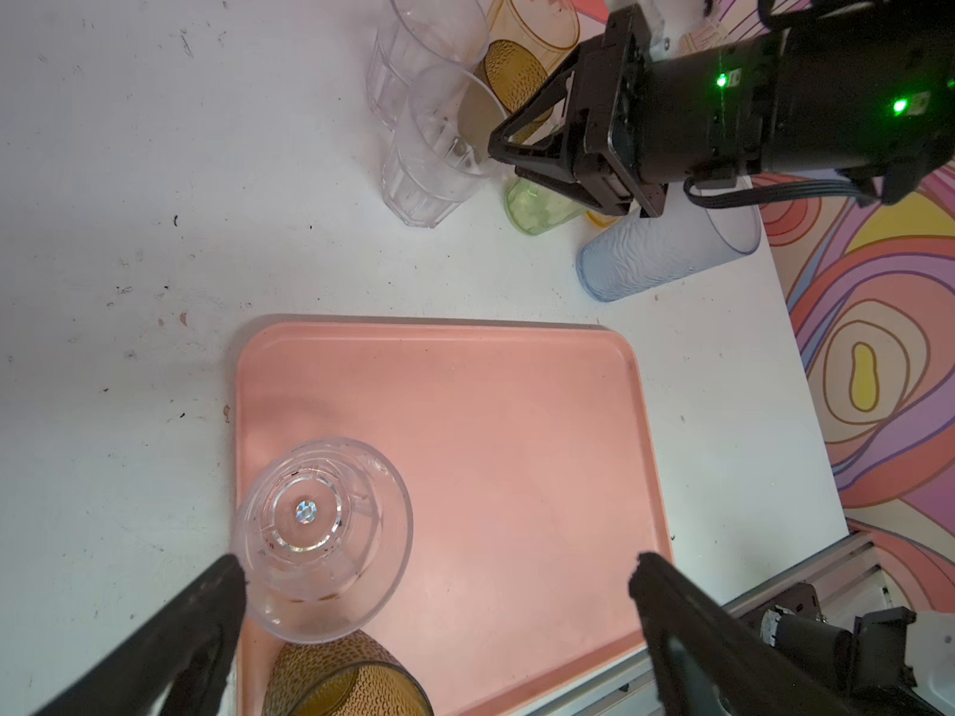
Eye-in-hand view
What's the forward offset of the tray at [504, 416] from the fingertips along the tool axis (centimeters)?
Around 22.8 cm forward.
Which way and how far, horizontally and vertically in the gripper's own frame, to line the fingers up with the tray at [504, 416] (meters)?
Shift 0.061 m right and 0.116 m down.
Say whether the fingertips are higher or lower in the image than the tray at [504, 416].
The fingertips are lower in the image.
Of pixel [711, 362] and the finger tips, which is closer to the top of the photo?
Pixel [711, 362] is nearer the top of the photo than the finger tips.
